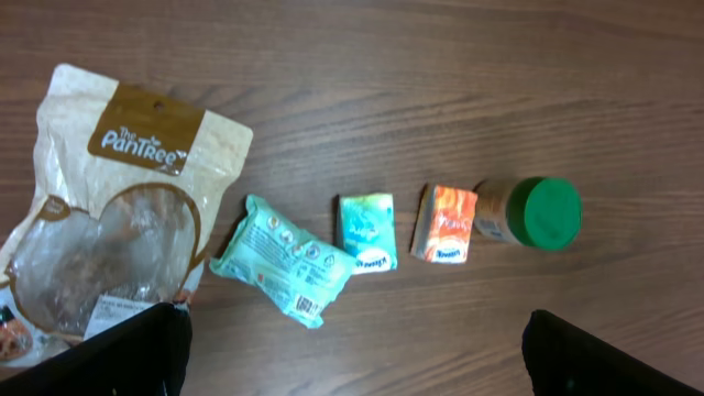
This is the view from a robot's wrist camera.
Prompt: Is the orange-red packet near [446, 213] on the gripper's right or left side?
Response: Looks like right.

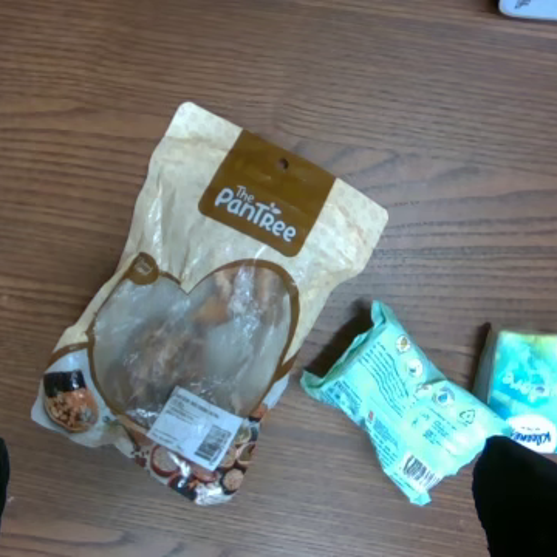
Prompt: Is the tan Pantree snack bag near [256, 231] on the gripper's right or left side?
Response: Looks like right.

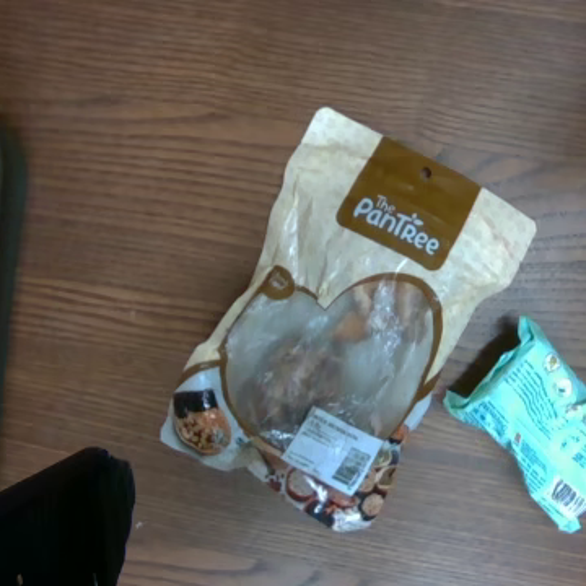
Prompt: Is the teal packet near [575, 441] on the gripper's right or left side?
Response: Looks like right.

